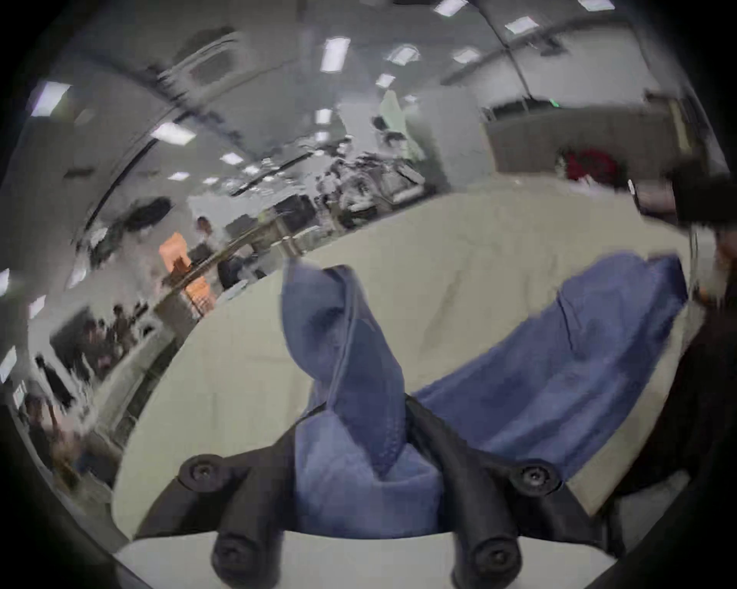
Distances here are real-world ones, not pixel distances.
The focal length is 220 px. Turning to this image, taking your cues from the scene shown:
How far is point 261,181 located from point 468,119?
7274mm

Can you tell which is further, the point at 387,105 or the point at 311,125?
the point at 311,125

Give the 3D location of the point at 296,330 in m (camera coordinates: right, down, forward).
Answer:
(-0.033, 0.016, 0.094)

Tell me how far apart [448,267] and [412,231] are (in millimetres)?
334

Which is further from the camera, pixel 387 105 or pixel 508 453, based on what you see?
pixel 387 105

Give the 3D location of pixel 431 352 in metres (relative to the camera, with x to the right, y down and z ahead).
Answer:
(0.077, 0.072, 0.259)

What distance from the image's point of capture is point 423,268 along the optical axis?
45.3 centimetres

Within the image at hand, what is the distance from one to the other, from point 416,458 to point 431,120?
3552mm

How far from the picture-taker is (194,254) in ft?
5.753

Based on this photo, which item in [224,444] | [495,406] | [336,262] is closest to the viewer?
[495,406]

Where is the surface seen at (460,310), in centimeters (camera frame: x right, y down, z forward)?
(13.2, 2.3, 30.2)

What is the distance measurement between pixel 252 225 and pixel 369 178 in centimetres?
241.4

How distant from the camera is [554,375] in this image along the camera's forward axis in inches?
4.82

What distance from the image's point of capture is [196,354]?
23.52 inches

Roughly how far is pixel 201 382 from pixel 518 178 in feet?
4.948

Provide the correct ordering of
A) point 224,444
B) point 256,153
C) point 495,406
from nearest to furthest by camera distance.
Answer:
1. point 495,406
2. point 224,444
3. point 256,153

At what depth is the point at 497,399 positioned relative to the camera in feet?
0.429

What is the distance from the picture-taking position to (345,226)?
11.961 ft

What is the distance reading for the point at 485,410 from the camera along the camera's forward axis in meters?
0.128

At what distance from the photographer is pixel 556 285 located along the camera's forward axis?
0.817ft

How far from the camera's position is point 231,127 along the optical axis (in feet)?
17.272

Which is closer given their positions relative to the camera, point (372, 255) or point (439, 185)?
point (372, 255)

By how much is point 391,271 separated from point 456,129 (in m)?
3.313
